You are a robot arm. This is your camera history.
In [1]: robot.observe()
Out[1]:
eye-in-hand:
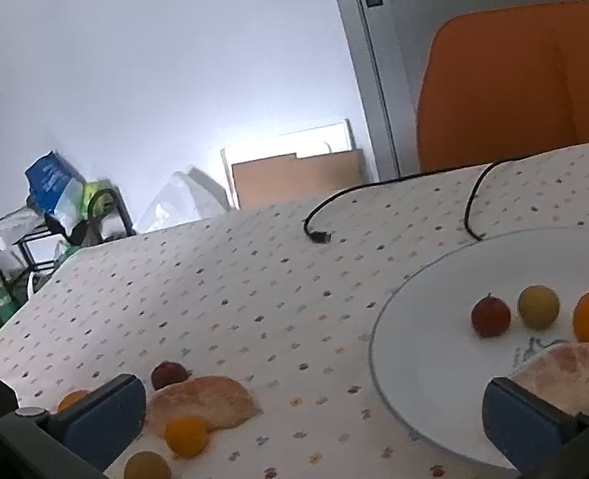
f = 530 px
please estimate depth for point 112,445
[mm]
110 millimetres.

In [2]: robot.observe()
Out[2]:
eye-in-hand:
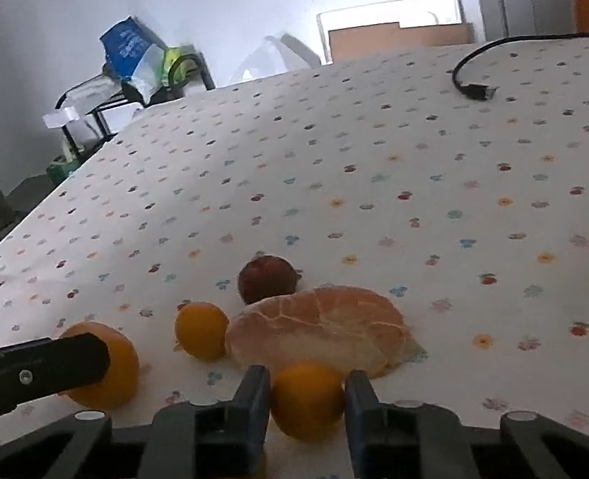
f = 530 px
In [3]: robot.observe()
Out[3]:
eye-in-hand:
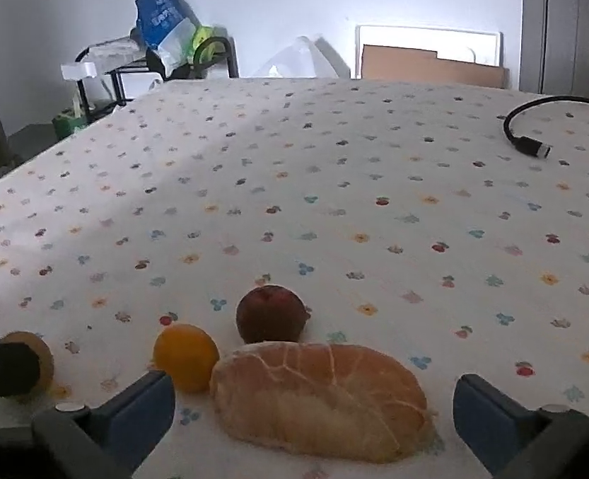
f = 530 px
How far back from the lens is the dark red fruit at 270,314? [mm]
192 millimetres.

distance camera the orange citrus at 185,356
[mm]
178 millimetres.

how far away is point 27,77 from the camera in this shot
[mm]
2376 millimetres.

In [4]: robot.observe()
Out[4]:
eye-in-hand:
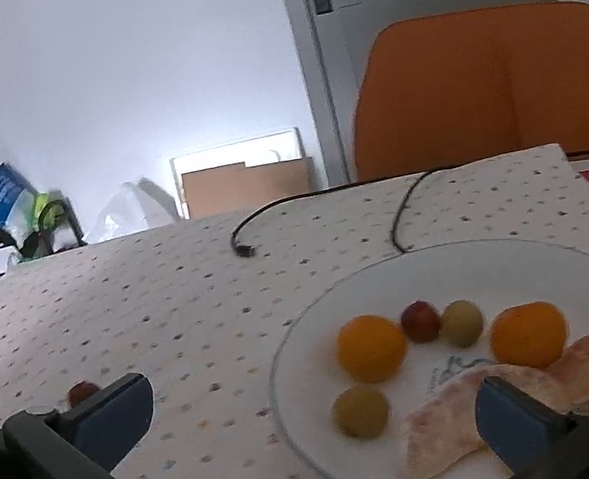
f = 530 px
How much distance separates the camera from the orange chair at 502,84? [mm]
706 millimetres.

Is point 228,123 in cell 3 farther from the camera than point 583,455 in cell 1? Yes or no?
Yes.

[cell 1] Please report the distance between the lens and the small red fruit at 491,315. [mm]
305 millimetres.

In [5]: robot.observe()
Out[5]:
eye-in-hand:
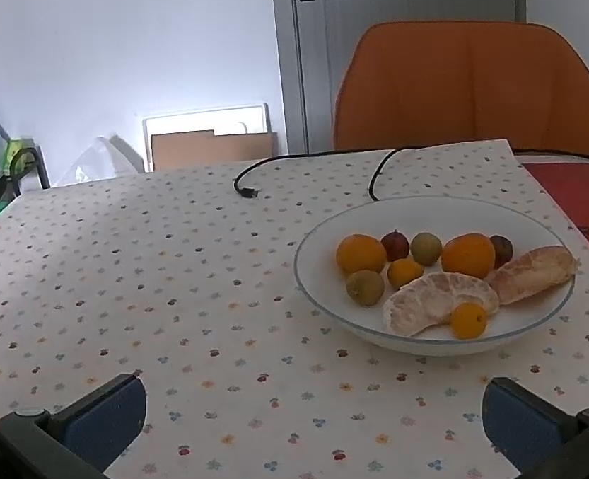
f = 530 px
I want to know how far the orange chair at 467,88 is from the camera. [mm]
849 millimetres.

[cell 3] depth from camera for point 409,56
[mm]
1533 millimetres.

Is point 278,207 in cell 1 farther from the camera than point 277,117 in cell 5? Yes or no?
No.

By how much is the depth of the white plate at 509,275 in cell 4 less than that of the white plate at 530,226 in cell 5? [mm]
94 millimetres.

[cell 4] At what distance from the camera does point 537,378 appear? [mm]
234 millimetres.

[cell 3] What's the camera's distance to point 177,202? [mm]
304 millimetres.

